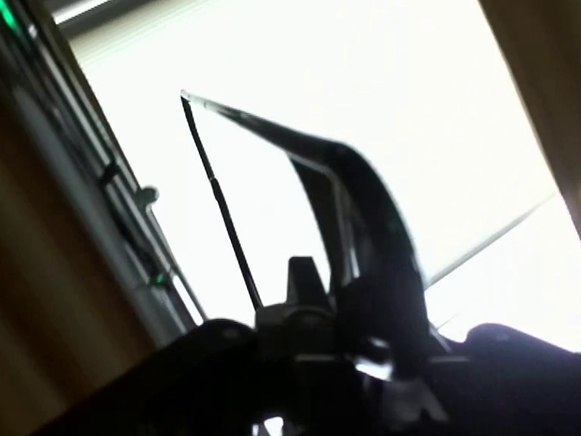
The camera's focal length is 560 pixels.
| camera-to-point (65, 81) distance | 20cm |
| point (208, 339) camera depth | 11cm |
| more distant of point (201, 17) / point (63, 77) | Point (201, 17) |
